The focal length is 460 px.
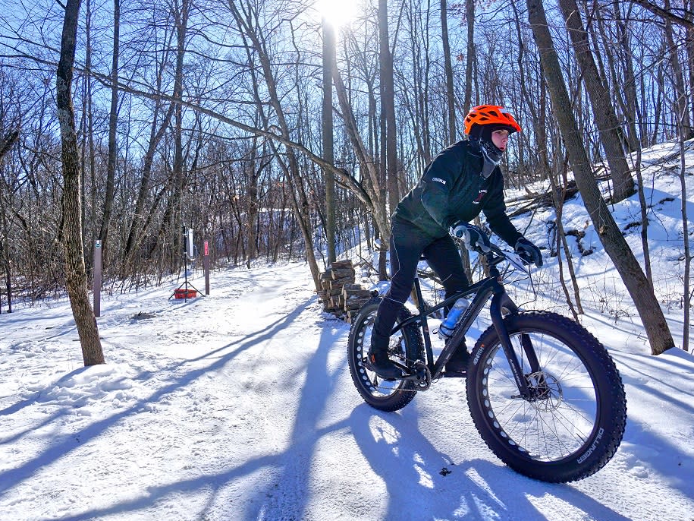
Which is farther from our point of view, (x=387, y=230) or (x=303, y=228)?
(x=303, y=228)

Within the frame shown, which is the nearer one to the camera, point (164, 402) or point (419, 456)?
point (419, 456)

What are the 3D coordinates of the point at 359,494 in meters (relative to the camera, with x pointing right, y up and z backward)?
(0.06, -1.11, -2.19)

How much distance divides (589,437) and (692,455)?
27.7 inches

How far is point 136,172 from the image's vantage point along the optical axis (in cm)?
1904

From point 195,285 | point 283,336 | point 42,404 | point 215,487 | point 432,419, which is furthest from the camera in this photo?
point 195,285

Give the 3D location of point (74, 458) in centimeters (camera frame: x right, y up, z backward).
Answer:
(-154, -112, -270)

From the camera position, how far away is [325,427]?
3.10m

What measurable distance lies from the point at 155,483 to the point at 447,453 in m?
1.54

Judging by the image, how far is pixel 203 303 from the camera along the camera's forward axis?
987cm

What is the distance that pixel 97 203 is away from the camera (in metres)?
16.5

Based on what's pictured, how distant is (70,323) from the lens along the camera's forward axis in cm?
749

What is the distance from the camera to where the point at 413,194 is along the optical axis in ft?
10.1

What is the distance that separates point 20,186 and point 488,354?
632 inches

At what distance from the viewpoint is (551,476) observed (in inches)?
83.5

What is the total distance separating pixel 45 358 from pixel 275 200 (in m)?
31.7

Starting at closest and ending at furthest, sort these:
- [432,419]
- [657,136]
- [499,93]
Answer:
[432,419]
[499,93]
[657,136]

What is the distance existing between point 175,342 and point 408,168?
2758cm

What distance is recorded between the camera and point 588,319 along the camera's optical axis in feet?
21.7

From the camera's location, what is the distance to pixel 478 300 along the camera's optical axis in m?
2.63

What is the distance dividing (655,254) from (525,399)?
27.1 ft

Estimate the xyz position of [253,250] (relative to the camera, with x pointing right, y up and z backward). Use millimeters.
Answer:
(-6366, 699, -32029)

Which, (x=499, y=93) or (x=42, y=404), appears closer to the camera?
(x=42, y=404)
